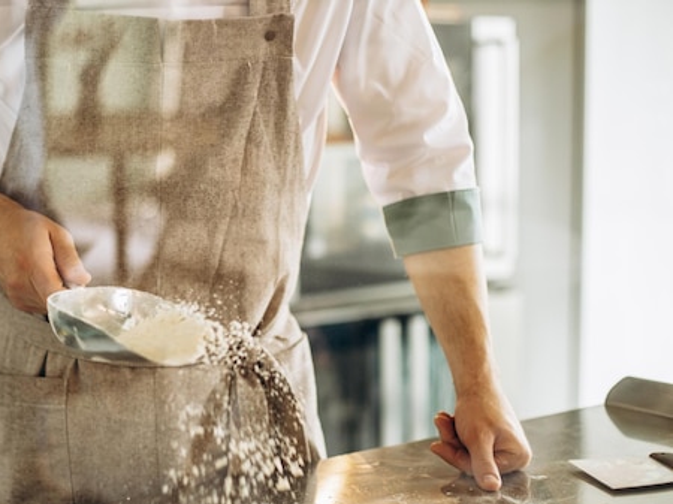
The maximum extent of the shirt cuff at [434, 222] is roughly 0.12 metres.
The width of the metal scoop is 0.08 metres.
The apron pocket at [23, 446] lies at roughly 1.77 metres from the camera.
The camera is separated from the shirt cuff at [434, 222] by 1.86 metres.
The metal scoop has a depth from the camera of 1.65 metres.
